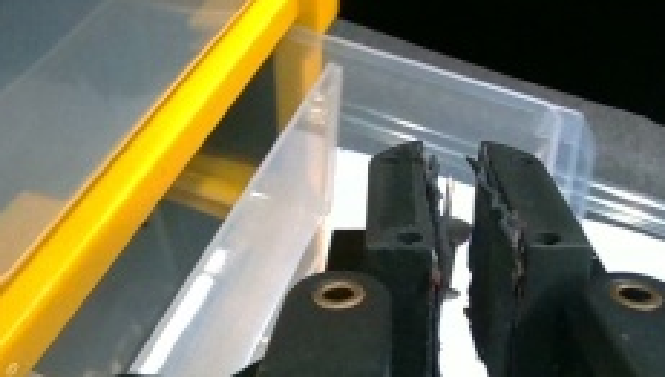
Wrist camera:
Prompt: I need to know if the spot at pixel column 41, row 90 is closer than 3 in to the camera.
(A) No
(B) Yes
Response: (A)

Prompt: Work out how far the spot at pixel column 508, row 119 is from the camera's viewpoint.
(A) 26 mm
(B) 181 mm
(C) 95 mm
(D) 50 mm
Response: (B)

